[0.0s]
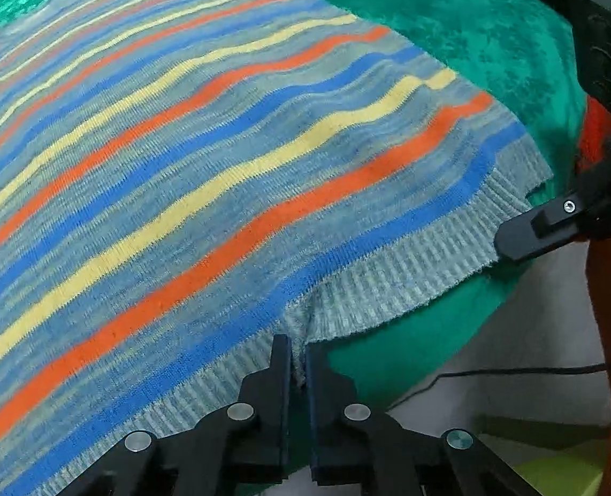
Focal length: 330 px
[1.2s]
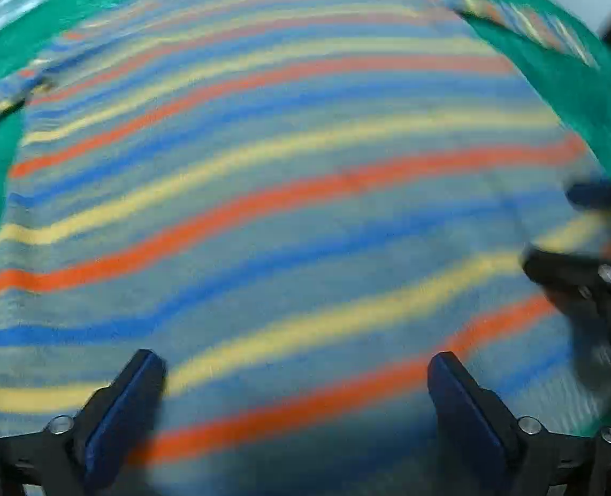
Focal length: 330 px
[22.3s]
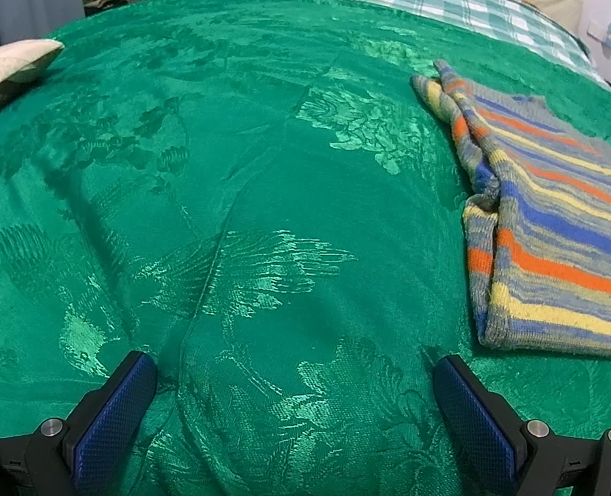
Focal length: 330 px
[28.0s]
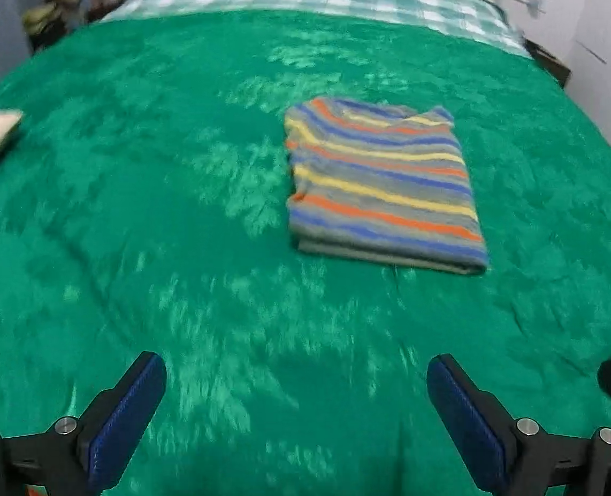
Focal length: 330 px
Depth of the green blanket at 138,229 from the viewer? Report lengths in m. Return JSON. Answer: {"answer_m": 0.290}
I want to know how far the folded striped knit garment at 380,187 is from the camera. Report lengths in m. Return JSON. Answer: {"answer_m": 0.332}
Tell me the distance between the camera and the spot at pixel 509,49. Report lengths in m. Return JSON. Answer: {"answer_m": 0.917}
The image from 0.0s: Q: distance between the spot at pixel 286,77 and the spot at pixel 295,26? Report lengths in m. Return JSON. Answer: {"answer_m": 0.069}
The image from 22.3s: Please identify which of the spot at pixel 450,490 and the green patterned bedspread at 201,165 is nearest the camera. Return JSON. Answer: {"answer": "spot at pixel 450,490"}
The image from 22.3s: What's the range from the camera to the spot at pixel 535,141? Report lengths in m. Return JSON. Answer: {"answer_m": 0.204}
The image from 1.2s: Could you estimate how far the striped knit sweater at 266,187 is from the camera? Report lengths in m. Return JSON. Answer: {"answer_m": 0.142}
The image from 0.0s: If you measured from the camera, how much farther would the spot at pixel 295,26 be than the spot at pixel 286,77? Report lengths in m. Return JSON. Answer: {"answer_m": 0.028}
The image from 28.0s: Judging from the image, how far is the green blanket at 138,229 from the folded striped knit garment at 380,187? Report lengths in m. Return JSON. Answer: {"answer_m": 0.242}
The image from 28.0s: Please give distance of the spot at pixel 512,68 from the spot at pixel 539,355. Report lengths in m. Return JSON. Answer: {"answer_m": 0.921}
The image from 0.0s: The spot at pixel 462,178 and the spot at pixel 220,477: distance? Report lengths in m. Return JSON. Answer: {"answer_m": 0.163}
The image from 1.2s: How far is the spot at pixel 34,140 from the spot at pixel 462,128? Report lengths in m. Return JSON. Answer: {"answer_m": 0.275}
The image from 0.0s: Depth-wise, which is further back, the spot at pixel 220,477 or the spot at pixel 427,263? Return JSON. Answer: {"answer": "spot at pixel 427,263"}
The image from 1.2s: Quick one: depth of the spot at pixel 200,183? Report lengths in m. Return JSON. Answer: {"answer_m": 0.145}
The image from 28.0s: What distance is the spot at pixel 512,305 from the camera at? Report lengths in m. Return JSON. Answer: {"answer_m": 0.276}
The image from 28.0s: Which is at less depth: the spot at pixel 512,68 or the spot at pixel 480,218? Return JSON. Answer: {"answer": "spot at pixel 480,218"}
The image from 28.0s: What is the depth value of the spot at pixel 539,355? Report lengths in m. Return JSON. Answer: {"answer_m": 0.245}
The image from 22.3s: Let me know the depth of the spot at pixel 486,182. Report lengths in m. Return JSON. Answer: {"answer_m": 0.146}
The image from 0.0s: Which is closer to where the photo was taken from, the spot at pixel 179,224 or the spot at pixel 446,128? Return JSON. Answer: {"answer": "spot at pixel 179,224"}
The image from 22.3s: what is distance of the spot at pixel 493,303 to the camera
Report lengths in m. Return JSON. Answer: {"answer_m": 0.108}
